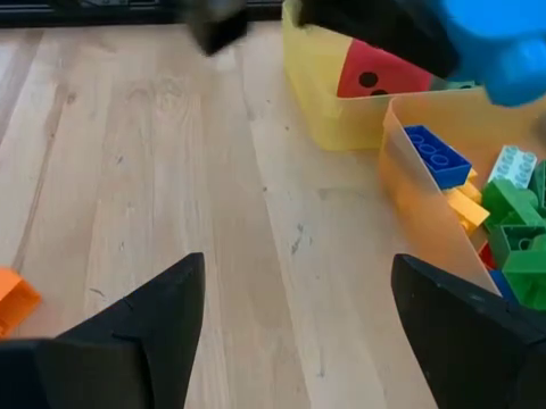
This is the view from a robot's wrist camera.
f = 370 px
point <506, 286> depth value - 229 millimetres
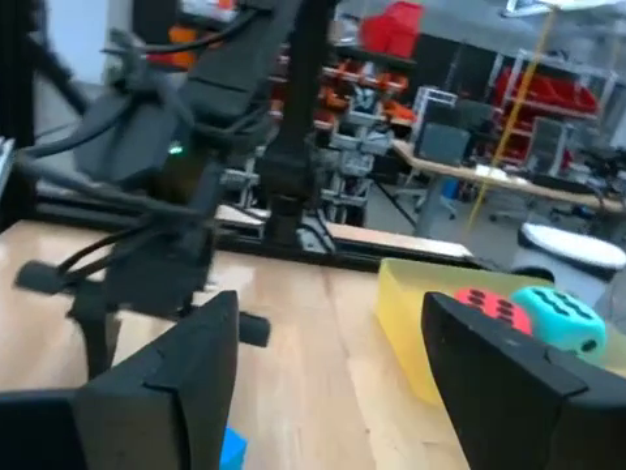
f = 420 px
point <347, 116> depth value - 2079 millimetres
